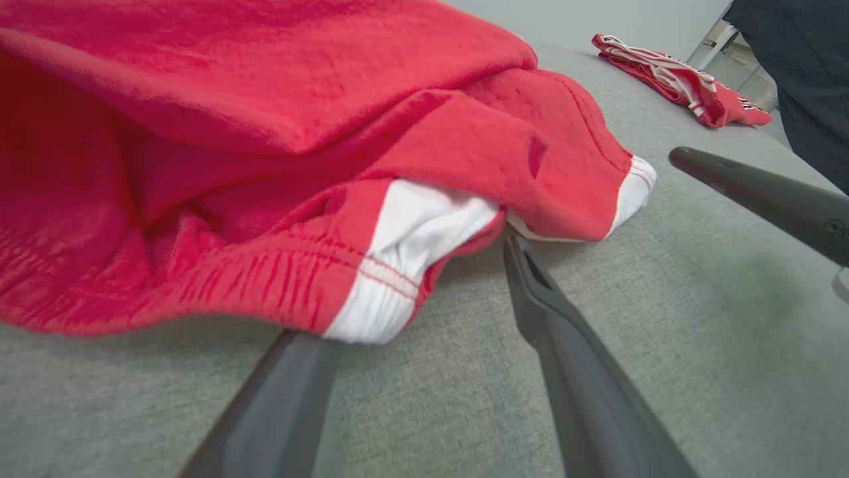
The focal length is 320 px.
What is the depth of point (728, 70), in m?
1.192
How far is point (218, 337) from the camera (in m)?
0.099
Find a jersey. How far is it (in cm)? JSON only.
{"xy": [676, 79], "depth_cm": 35.3}
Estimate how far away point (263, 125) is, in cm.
8.5
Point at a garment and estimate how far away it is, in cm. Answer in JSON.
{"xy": [266, 133], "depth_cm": 8.6}
